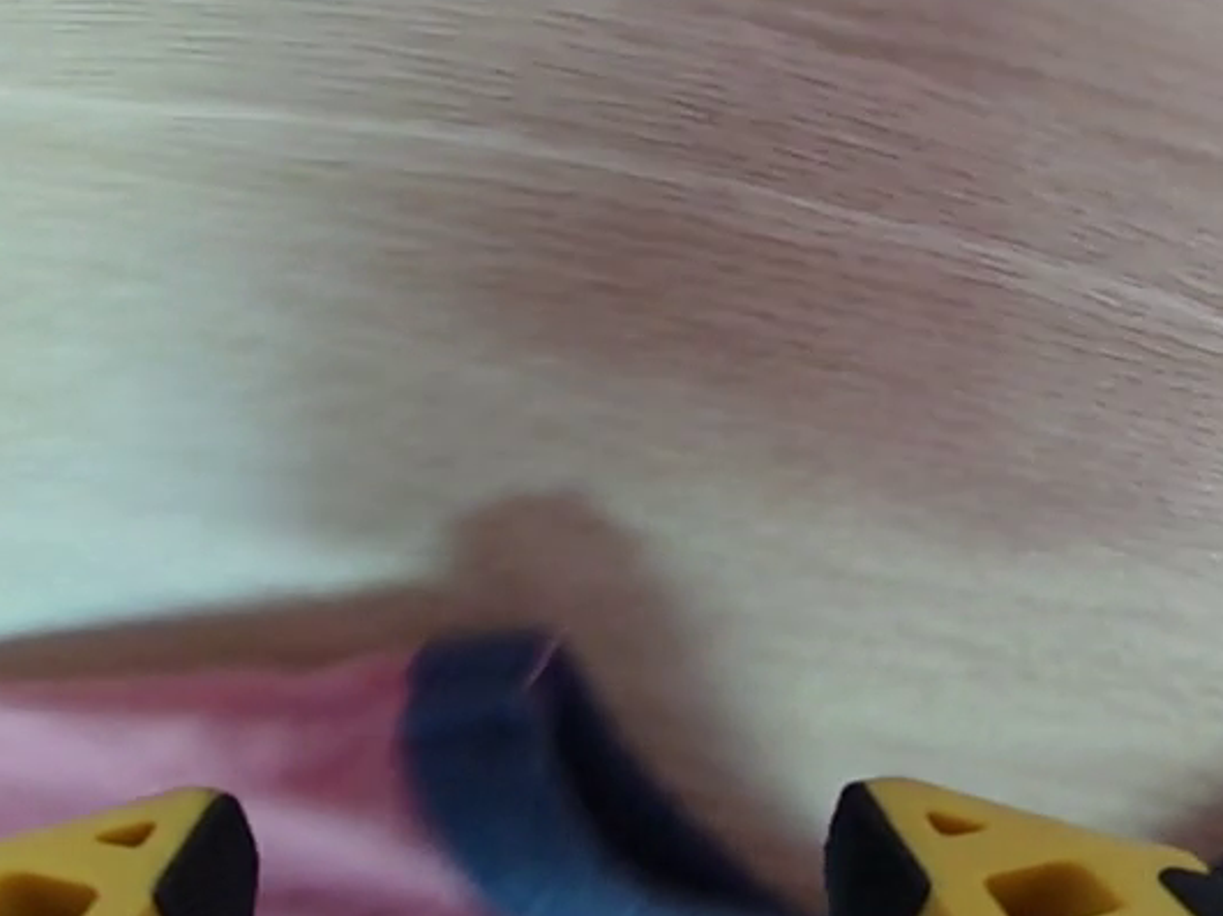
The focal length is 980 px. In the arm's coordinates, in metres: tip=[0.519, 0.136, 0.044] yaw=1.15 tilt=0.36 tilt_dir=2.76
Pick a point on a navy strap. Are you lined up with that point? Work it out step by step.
Navy strap: at (520, 790)
Spot straight below the gripper: (546, 711)
Offset right in the picture ≈ -0.003 m
Offset up in the picture ≈ -0.012 m
Picture right, in the arm's axes = (cos(yaw), sin(yaw)) = (cos(1.15), sin(1.15)) = (0.408, 0.913)
Picture up, in the arm's axes = (-sin(yaw), cos(yaw)) = (-0.913, 0.408)
Move = offset right × picture right + offset up × picture up = -0.003 × (0.408, 0.913) + (-0.012) × (-0.913, 0.408) = (0.010, -0.008) m
Goal = tip + move = (0.519, 0.136) + (0.010, -0.008) = (0.529, 0.128) m
Length of the move = √(0.010² + (-0.008)²) = 0.013 m
Lined up (within 0.02 m)? 0.013 < 0.02, so yes
